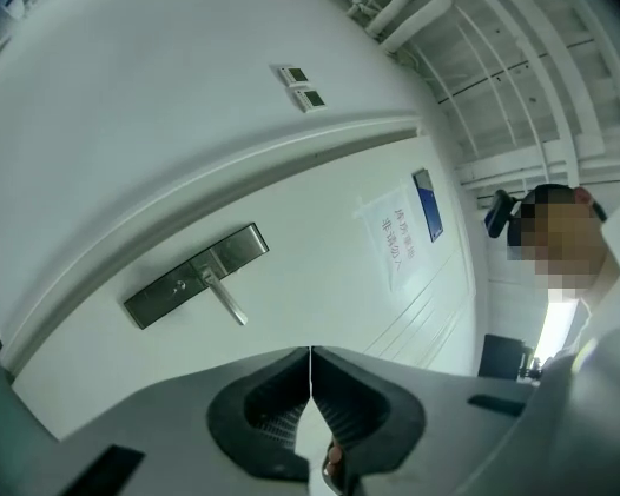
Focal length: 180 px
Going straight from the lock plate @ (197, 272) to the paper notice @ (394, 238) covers 25.3 inches.
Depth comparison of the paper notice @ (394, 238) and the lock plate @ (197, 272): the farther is the paper notice.
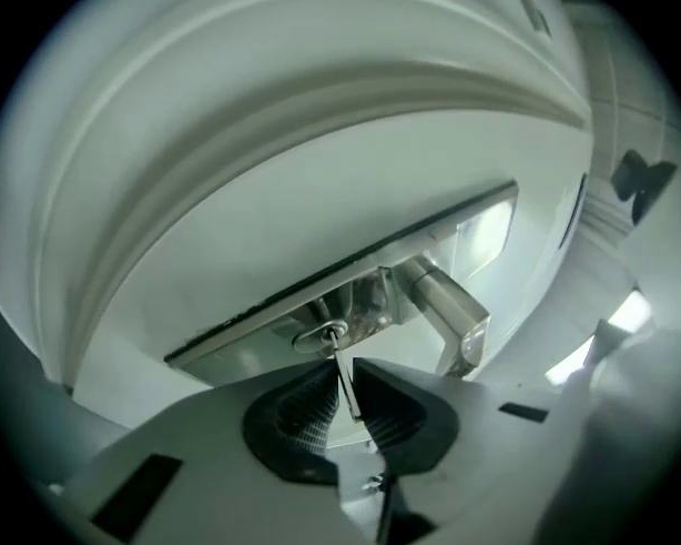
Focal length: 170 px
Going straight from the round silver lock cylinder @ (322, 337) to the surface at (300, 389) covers 2.0 inches.
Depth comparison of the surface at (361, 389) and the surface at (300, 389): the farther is the surface at (361, 389).
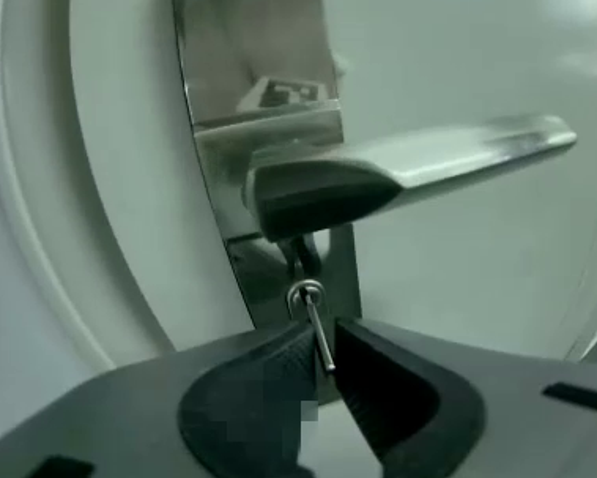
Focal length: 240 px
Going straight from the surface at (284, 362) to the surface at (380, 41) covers 5.6 inches.
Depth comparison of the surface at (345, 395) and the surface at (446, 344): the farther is the surface at (345, 395).
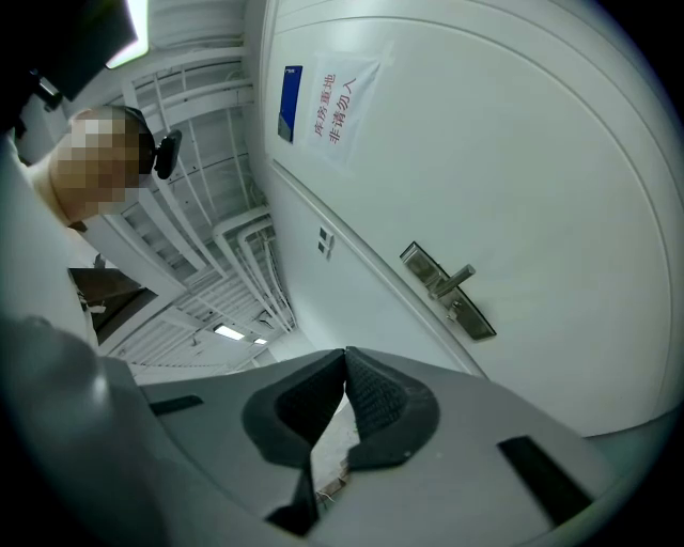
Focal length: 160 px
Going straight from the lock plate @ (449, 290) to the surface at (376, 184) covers 12.5 inches.
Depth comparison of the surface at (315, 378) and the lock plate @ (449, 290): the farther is the lock plate @ (449, 290).
